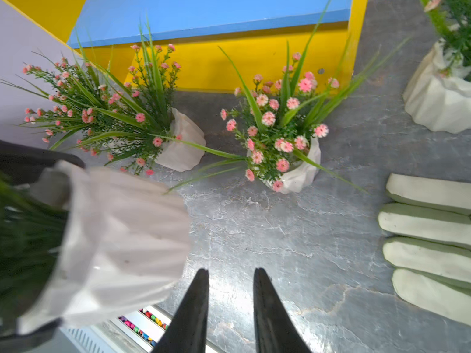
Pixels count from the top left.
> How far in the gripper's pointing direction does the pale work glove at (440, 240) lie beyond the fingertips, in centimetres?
10.3
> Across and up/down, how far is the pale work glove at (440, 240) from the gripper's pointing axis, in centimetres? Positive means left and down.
-22.7, 7.8
